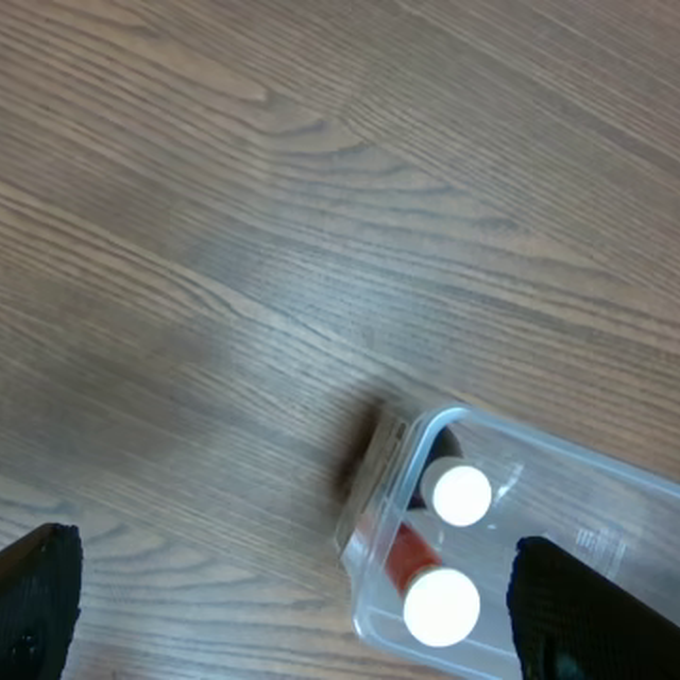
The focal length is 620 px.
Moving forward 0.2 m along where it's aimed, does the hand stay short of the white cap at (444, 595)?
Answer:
No
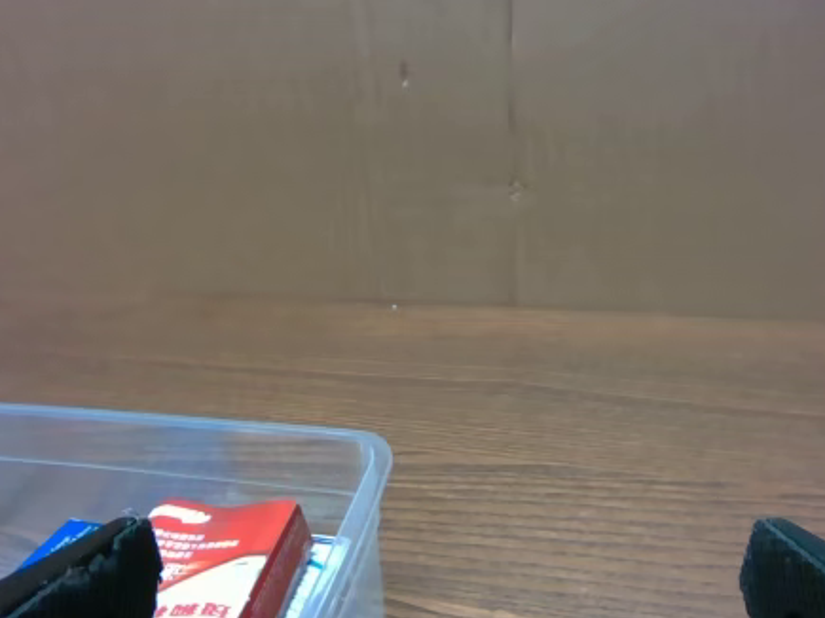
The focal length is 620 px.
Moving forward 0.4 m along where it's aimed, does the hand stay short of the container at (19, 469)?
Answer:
No
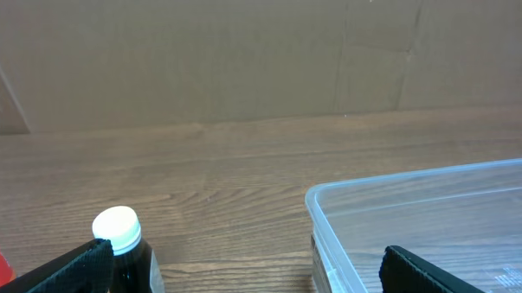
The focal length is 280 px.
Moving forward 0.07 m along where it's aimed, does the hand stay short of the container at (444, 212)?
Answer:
Yes
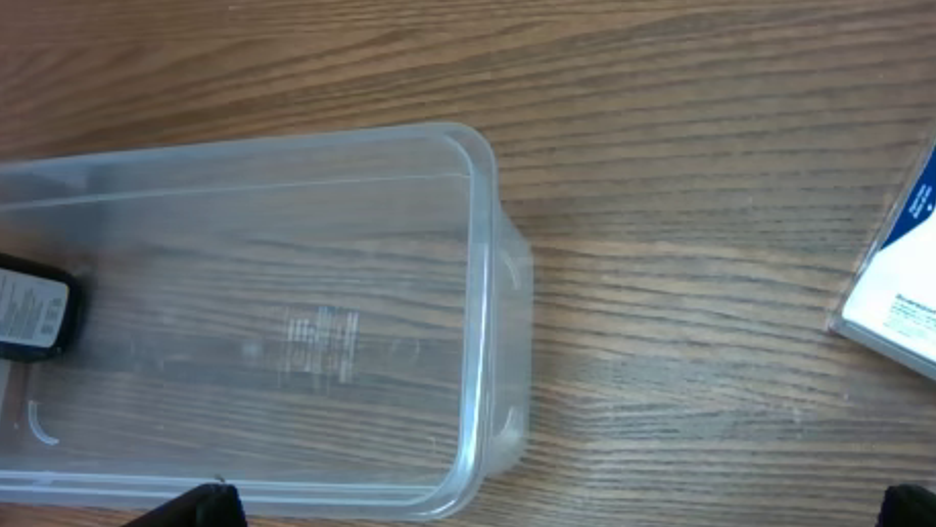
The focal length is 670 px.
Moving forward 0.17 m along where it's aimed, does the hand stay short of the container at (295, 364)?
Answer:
Yes
